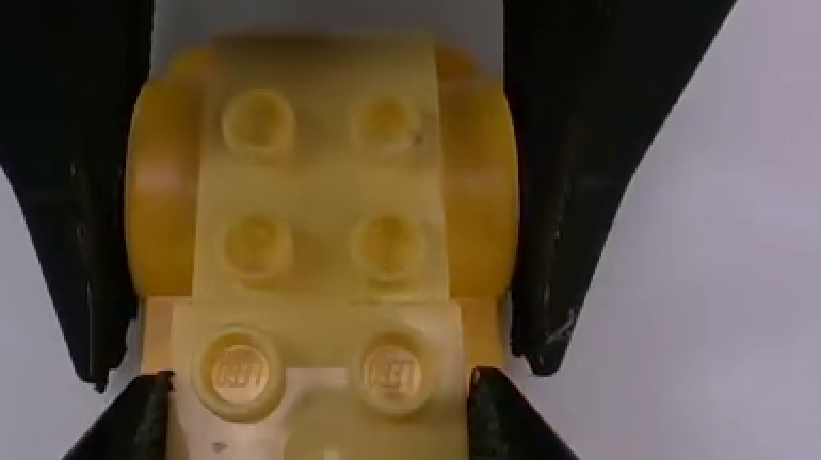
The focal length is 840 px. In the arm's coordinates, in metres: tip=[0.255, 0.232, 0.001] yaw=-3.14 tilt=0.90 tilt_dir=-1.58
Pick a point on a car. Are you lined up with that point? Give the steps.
Car: pixel (320, 169)
Going straight down, the gripper lands at: (322, 420)
Offset right in the image ≈ 0.000 m
Offset up in the image ≈ 0.029 m
Image right, in the arm's axes = (cos(yaw), sin(yaw)) = (cos(-3.14), sin(-3.14)) = (-1.000, -0.002)
Image up, in the arm's axes = (-sin(yaw), cos(yaw)) = (0.002, -1.000)
Move = offset right × image right + offset up × image up = 0.000 × (-1.000, -0.002) + 0.029 × (0.002, -1.000) = (0.000, -0.029) m
Target = tip + move = (0.255, 0.232) + (0.000, -0.029) = (0.255, 0.203) m
Distance to move = √(0.000² + (-0.029)²) = 0.029 m
Lined up (within 0.02 m)? 0.029 ≥ 0.02, so no
